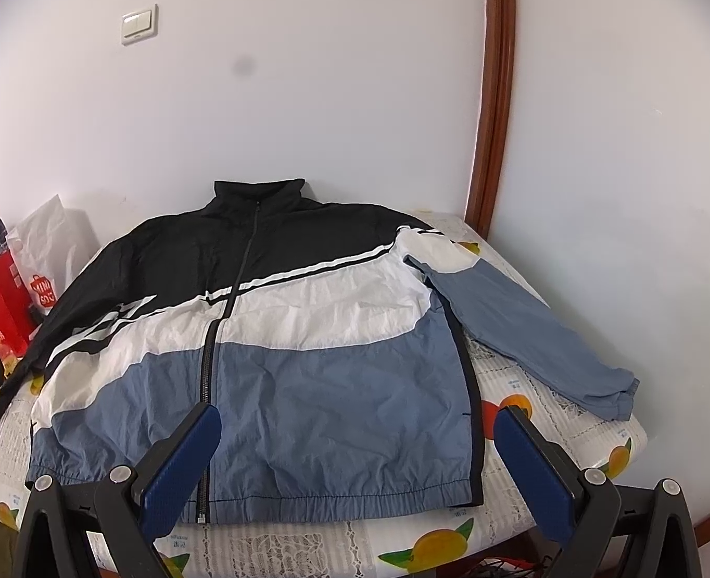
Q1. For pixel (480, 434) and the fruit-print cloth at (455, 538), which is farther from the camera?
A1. Pixel (480, 434).

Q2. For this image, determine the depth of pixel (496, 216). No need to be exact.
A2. 77 cm.

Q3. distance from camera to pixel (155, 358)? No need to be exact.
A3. 31 cm.

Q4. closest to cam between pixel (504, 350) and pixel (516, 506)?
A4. Pixel (516, 506).

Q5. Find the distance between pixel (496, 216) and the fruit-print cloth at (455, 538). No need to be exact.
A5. 75 cm.

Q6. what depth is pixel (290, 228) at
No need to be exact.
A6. 66 cm.

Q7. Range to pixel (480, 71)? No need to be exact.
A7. 65 cm.

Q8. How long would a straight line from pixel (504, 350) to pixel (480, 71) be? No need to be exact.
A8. 72 cm.

